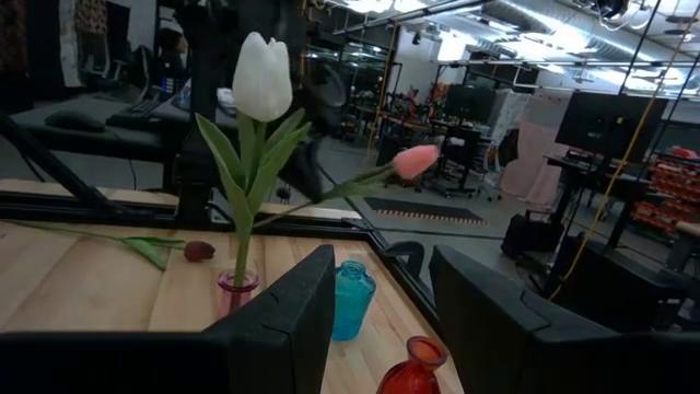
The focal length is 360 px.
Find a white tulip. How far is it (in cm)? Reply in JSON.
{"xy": [260, 77], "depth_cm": 20.9}
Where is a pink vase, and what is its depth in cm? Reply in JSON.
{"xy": [236, 293], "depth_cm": 29.1}
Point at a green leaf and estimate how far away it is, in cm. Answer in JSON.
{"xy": [139, 245], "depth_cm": 55.4}
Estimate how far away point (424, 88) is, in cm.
532.6
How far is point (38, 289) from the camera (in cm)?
42.7
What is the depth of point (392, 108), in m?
5.24
